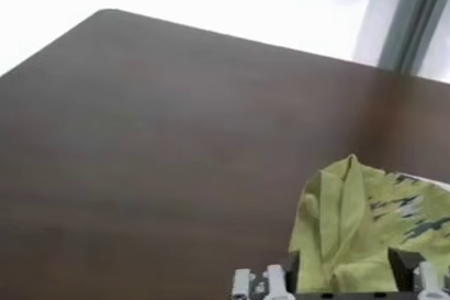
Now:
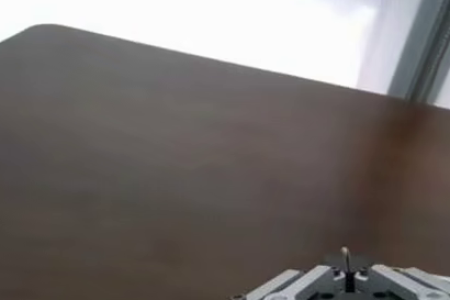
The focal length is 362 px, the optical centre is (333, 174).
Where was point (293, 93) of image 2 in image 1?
[300, 62]
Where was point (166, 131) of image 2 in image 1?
[209, 84]
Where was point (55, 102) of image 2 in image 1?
[129, 64]
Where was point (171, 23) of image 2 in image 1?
[199, 7]
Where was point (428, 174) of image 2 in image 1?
[401, 119]
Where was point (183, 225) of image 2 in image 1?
[229, 141]
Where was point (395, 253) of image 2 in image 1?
[372, 165]
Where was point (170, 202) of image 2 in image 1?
[218, 128]
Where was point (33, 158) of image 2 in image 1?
[125, 99]
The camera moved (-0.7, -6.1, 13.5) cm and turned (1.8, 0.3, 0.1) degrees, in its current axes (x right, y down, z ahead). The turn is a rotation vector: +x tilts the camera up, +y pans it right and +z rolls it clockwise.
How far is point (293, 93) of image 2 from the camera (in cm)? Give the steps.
In image 1: (300, 62)
Lens distortion: small
Corrected for the turn = (300, 62) rotated by (-1.8, -0.3, -0.1) degrees = (298, 74)
Parallax in y = 74 - 93 = -19 px
Pixels from centre = 74 - 174 = -100 px
Depth = (focal length × move down - pixels from centre × move ahead) / parallax = (362 × (-6.1) - (-100) × 13.5) / (-19) = (-2208.2 - (-1350)) / (-19) = -858.2 / (-19) = 45.2 cm
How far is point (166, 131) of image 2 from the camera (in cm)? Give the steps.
In image 1: (209, 84)
Lens distortion: small
Corrected for the turn = (209, 84) rotated by (-1.8, -0.3, -0.1) degrees = (208, 96)
Parallax in x = 208 - 166 = 42 px
Pixels from centre = 208 - 333 = -125 px
Depth = (focal length × move right - pixels from centre × move ahead) / parallax = (362 × (-0.7) - (-125) × 13.5) / 42 = (-253.4 - (-1687.5)) / 42 = 1434.1 / 42 = 34.1 cm
